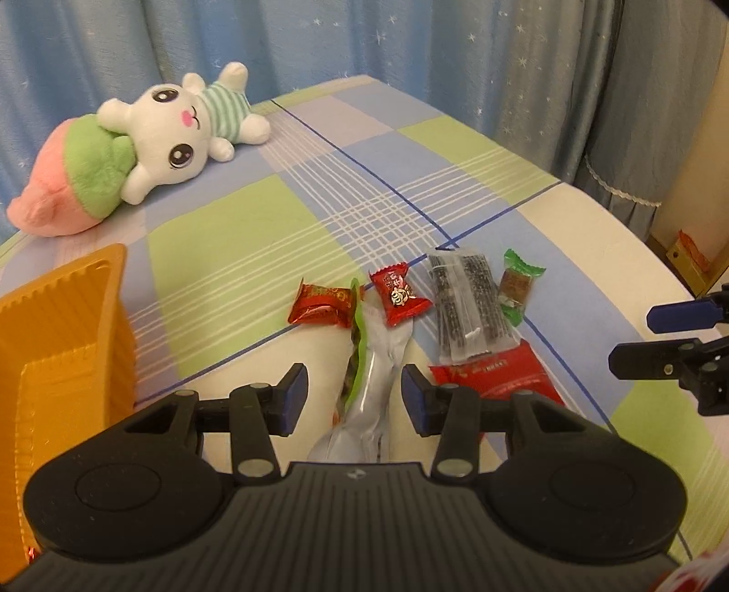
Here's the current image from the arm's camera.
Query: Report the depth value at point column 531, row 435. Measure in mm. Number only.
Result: 66
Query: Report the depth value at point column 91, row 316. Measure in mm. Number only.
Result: 196
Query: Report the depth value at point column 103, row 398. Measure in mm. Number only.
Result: 123
